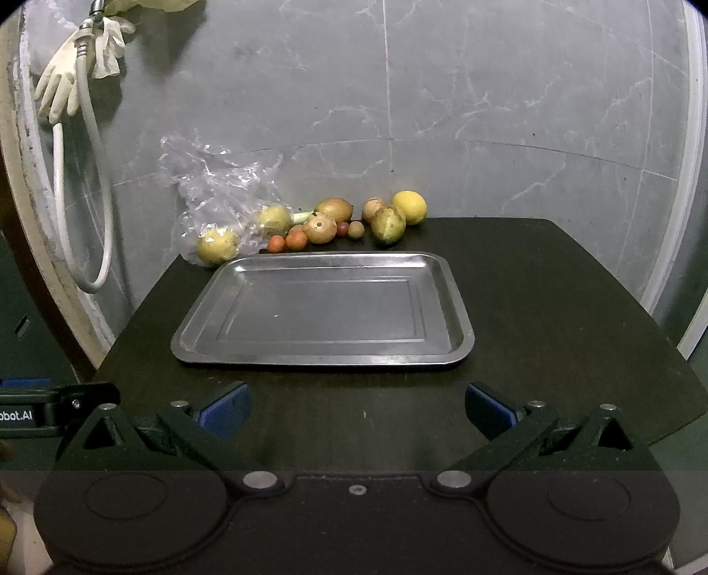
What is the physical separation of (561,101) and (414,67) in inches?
12.14

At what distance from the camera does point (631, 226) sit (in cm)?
66.2

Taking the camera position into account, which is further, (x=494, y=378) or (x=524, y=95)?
(x=524, y=95)

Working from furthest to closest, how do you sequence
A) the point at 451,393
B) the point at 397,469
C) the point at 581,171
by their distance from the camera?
the point at 581,171, the point at 451,393, the point at 397,469

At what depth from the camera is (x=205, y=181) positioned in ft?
1.43

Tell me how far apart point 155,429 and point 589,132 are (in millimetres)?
805

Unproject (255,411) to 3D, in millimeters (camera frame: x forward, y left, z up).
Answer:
(271, 92, -95)

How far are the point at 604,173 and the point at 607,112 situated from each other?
14.7 centimetres

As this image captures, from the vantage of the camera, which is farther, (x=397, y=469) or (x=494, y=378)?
(x=494, y=378)

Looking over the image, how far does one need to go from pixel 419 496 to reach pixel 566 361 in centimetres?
32.3

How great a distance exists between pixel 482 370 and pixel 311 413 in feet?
0.54

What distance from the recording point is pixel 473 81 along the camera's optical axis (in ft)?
1.54

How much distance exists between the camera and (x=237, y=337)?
34.5cm

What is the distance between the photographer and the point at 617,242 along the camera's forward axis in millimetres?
686

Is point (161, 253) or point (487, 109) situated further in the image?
point (161, 253)

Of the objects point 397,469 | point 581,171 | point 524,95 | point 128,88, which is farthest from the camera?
point 581,171

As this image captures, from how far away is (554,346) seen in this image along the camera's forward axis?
318 millimetres

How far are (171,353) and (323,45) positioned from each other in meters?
0.50

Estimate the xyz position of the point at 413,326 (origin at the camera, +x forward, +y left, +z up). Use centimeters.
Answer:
(35.3, -5.5, -2.6)

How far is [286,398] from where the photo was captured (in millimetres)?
283

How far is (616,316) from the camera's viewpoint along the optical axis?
0.35 meters

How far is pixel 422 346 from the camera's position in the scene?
12.92 inches

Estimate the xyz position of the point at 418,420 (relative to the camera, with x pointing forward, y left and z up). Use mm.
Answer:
(262, -47, -97)
